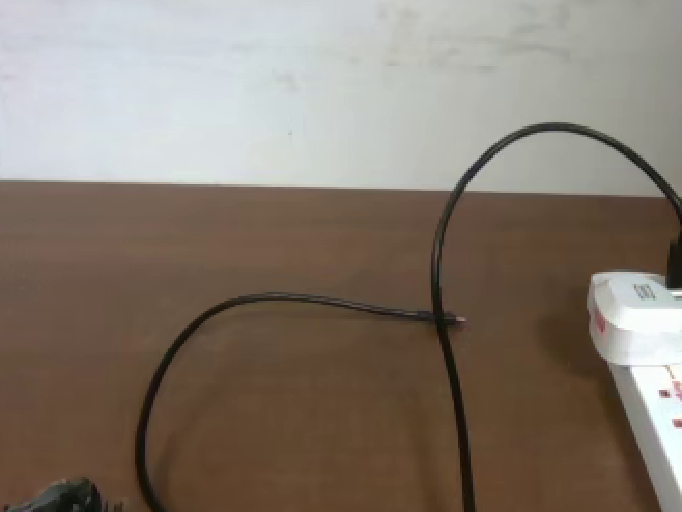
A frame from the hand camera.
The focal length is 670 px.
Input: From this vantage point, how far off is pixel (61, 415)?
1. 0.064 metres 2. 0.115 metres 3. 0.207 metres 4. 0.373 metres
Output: 4.
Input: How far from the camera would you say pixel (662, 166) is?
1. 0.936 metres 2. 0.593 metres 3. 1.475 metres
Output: 2.
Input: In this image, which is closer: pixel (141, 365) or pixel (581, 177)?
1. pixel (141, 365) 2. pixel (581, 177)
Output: 1.
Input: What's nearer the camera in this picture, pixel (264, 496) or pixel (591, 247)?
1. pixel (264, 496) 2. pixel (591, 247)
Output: 1.
